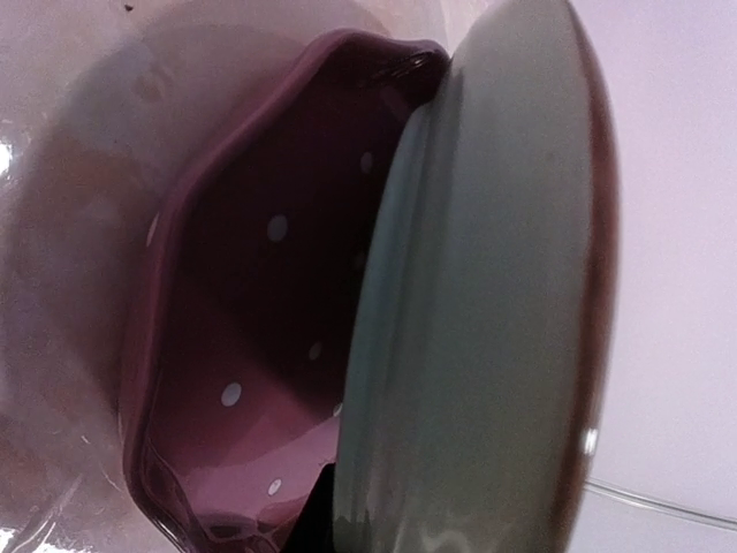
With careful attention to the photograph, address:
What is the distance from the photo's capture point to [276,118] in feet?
0.285

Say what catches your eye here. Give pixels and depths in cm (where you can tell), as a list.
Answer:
- pale green plate [484, 311]
- red dotted plate [253, 300]: 9.8 cm

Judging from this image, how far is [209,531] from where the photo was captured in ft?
0.327

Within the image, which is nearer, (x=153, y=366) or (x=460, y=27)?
(x=153, y=366)

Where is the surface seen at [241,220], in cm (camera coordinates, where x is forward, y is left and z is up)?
(8.9, 2.9, 1.3)

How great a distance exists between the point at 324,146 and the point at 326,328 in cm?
5.3

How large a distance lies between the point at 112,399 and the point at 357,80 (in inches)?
3.85

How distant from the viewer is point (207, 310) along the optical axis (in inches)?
3.47

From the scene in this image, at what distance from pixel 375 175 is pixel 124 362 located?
0.082 metres

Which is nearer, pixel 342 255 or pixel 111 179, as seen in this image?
pixel 111 179

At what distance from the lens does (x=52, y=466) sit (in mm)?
63

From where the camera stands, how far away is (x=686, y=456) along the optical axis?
1.805 feet

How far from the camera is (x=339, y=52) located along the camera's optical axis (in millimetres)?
89

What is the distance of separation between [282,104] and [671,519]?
1.223 metres

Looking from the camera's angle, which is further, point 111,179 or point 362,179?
point 362,179

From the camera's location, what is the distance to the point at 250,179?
87 millimetres

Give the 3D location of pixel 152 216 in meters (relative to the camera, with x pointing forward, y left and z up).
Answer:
(0.076, 0.045, 0.013)

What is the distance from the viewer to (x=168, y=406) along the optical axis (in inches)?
3.30
